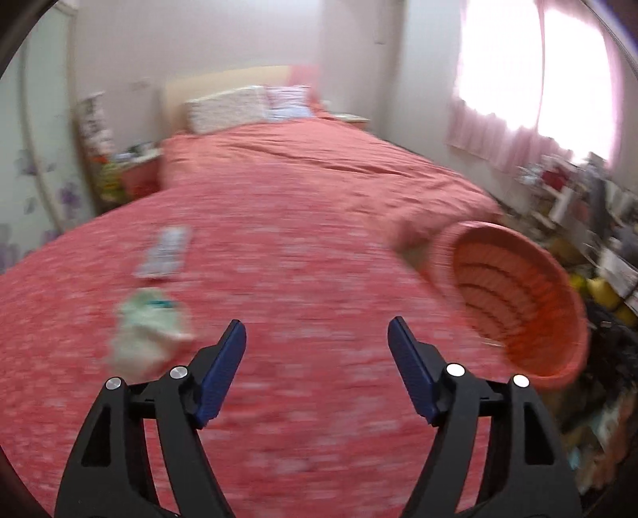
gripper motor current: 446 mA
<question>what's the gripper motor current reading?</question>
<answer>The gripper motor current is 446 mA.</answer>
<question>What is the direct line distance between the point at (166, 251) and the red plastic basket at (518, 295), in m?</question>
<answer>Roughly 0.548 m.</answer>
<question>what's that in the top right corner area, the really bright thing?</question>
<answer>It's a window with sheer pinkish curtains.</answer>
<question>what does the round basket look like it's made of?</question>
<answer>It looks like plastic.</answer>
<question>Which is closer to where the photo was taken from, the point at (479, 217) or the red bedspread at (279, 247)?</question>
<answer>The red bedspread at (279, 247).</answer>
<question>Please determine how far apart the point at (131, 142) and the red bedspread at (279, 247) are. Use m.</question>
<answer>Roughly 2.311 m.</answer>
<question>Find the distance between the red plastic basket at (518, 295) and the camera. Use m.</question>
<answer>Roughly 0.335 m.</answer>
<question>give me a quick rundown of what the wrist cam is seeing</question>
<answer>It's a bedroom with a bed at the back and a reddish cloth-covered surface in front of the gripper. There's a bright curtained window at the upper right and a lot of clutter along the right side. The image is a bit motion-blurred.</answer>
